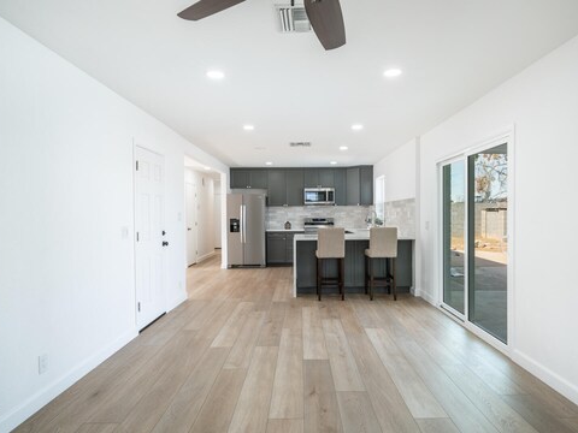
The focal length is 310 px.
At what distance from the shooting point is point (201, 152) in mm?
5520

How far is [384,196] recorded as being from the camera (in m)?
6.32

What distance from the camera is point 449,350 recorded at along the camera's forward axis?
108 inches

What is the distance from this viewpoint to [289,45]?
2103 mm

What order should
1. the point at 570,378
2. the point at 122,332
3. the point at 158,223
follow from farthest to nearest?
the point at 158,223, the point at 122,332, the point at 570,378

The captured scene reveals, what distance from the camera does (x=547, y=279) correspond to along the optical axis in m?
2.17

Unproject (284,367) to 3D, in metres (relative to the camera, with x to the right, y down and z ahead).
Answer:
(-0.03, 1.24, 2.55)

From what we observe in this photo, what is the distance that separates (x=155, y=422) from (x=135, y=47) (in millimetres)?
2437

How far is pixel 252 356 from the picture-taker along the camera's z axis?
2776 millimetres

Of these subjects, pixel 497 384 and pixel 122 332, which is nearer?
pixel 497 384

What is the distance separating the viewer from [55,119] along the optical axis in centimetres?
232

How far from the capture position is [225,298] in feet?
15.4

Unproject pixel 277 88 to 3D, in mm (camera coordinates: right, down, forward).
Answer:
(-94, -1167, 2815)

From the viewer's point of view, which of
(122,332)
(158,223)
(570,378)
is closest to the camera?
(570,378)

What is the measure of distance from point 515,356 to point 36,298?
3603 mm

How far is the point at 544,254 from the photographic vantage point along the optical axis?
220cm

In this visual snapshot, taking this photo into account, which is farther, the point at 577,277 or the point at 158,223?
the point at 158,223

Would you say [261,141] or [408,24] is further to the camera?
[261,141]

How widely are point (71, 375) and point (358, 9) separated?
125 inches

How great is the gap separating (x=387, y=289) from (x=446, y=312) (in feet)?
3.65

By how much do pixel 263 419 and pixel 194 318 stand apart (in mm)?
2203

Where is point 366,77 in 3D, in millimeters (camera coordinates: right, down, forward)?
(664, -1177, 2567)

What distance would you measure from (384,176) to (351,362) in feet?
14.9
